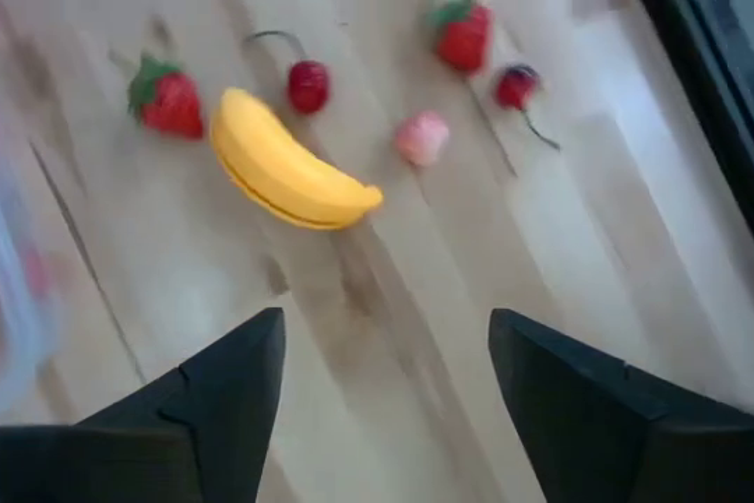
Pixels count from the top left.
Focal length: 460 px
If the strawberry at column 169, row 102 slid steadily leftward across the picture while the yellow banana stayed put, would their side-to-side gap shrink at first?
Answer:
no
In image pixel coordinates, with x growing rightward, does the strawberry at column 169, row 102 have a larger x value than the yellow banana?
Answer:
no
